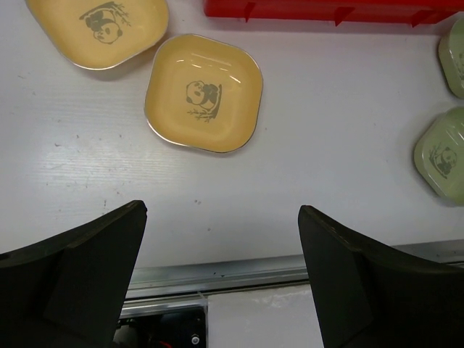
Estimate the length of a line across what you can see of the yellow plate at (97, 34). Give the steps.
Physical size ~ 13.4 cm
Opposite edges: (48, 34), (163, 34)
Apparent size = 163 - 48 = 115 px
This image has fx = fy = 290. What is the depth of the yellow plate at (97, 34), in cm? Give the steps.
Distance = focal length * physical size / apparent size = 290 * 13.4 / 115 = 33.8 cm
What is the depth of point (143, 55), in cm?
37.5
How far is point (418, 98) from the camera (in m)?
0.470
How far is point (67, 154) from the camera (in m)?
0.351
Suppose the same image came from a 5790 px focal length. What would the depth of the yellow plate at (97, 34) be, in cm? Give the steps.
Distance = focal length * physical size / apparent size = 5790 * 13.4 / 115 = 674.7 cm
